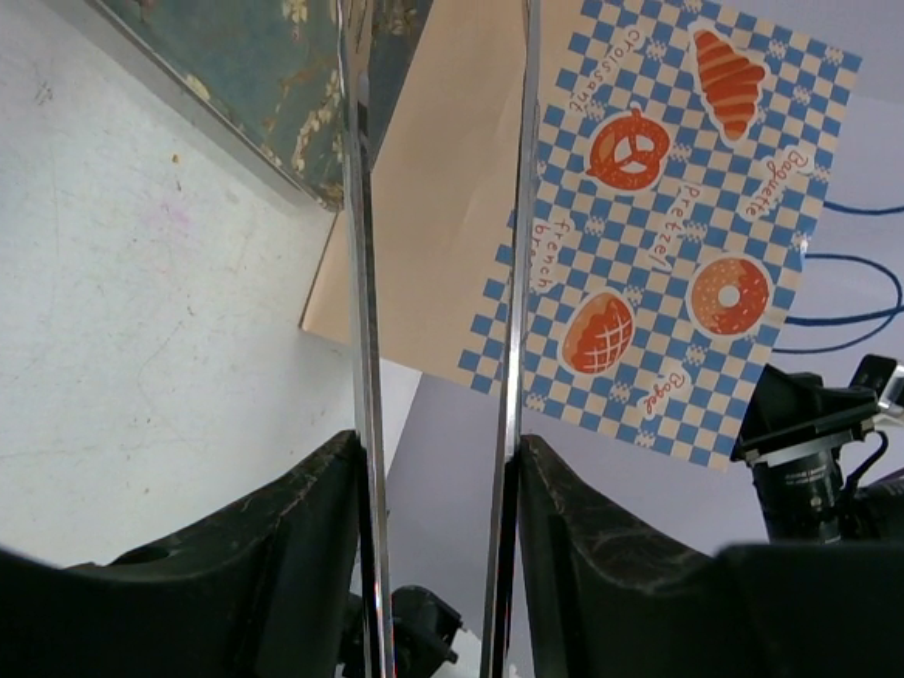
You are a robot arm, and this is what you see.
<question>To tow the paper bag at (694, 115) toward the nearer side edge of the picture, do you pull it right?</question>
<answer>yes</answer>
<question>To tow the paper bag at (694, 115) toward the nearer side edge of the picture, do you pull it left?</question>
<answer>no</answer>
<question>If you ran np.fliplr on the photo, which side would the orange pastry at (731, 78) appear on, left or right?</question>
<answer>left</answer>
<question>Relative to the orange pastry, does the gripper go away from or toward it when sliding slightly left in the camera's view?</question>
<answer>away from</answer>
